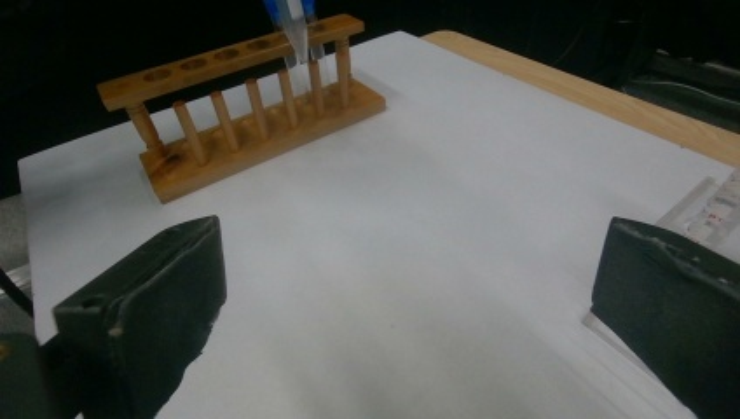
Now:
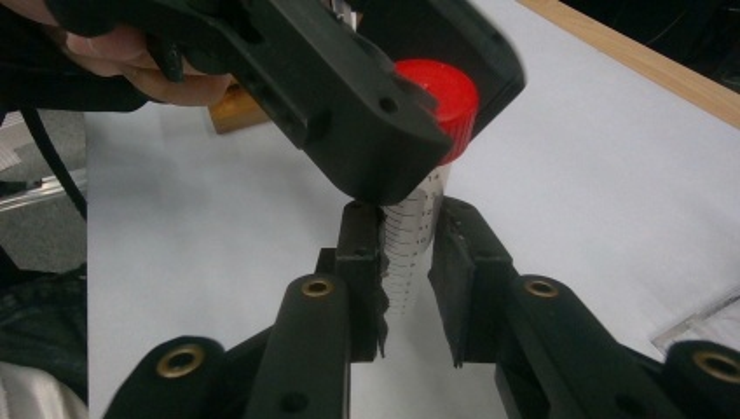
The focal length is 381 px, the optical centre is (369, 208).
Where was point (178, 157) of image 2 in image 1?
[124, 233]
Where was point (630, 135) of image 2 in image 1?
[540, 143]
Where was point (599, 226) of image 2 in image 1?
[523, 227]
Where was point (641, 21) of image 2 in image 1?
[550, 42]
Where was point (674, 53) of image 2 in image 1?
[584, 64]
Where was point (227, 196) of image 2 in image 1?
hidden
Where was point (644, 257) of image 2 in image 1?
[566, 248]
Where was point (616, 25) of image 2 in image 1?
[530, 47]
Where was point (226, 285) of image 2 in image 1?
hidden
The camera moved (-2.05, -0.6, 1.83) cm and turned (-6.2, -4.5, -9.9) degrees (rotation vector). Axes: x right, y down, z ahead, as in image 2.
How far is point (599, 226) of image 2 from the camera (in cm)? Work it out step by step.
Match in image 1: (523, 227)
Lens distortion: small
Corrected for the turn = (523, 227) rotated by (6.2, 4.5, 9.9) degrees = (556, 216)
Parallax in x = 556 - 599 = -43 px
Pixels from centre = 556 - 369 = 187 px
Depth = (focal length · move right - pixels from centre · move ahead) / parallax = (381 · (-2.05) - 187 · 1.83) / (-43) = (-781.05 - 342.21) / (-43) = -1123.26 / (-43) = 26.1 cm
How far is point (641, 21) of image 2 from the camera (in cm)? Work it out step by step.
Match in image 1: (550, 42)
Lens distortion: small
Corrected for the turn = (550, 42) rotated by (6.2, 4.5, 9.9) degrees = (632, 22)
Parallax in x = 632 - 641 = -9 px, too small to triangulate
Depth ≈ 122.1 cm
